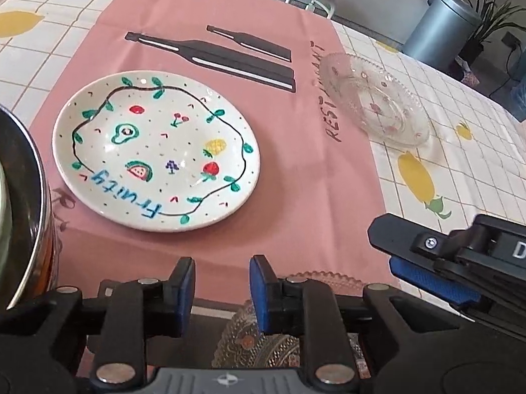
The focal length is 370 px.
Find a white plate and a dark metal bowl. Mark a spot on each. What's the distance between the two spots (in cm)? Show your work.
White plate: pixel (156, 152), depth ≈ 25.3 cm
Dark metal bowl: pixel (28, 271), depth ≈ 9.7 cm
Difference across the image ≈ 4.6 cm
Depth difference = 25.3 - 9.7 = 15.6 cm
Total distance = sqrt(difference across the image^2 + depth difference^2) = sqrt(4.6^2 + 15.6^2) = 16.3 cm
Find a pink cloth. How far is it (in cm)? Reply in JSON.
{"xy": [312, 206], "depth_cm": 27.2}
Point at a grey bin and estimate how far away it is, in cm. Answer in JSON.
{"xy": [448, 23], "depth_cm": 131.6}
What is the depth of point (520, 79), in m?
1.907
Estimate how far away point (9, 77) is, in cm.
26.1
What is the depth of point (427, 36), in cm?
142.4
